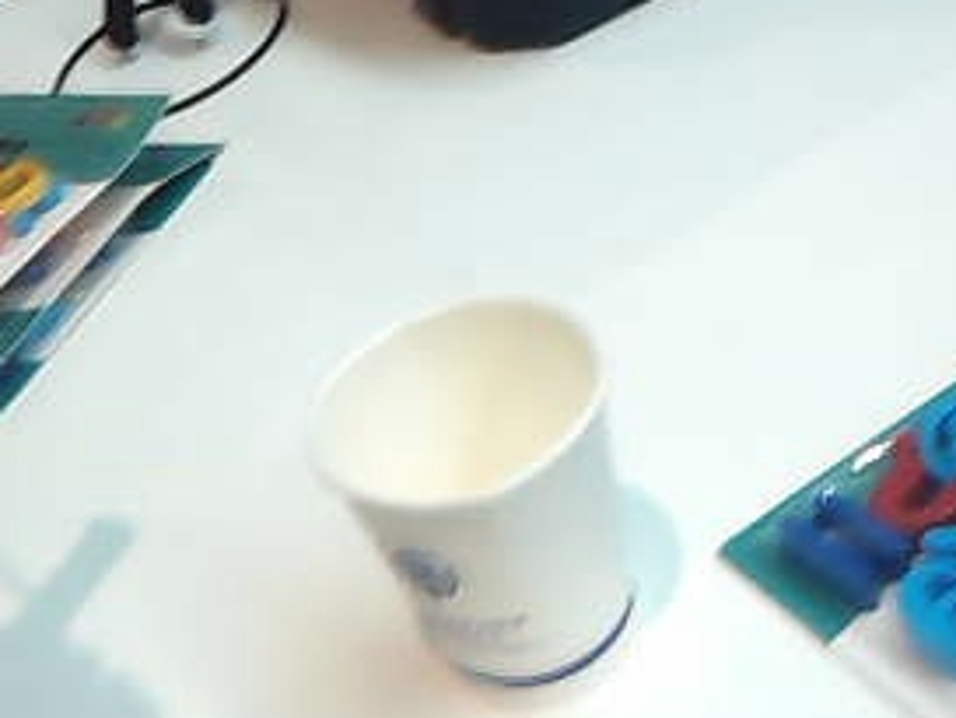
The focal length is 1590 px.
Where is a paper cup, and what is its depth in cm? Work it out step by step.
Position in the image: (456, 436)
Edges: (444, 313), (493, 681)
Size in the image = √((493 − 444)² + (681 − 313)²) = 371 px
Physical size ≈ 9.4 cm
Distance = focal length × physical size ÷ size in the image = 1590 × 9.4 ÷ 371 = 40.3 cm
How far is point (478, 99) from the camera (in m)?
0.65
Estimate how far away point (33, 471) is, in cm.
55.1
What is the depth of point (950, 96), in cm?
55.7
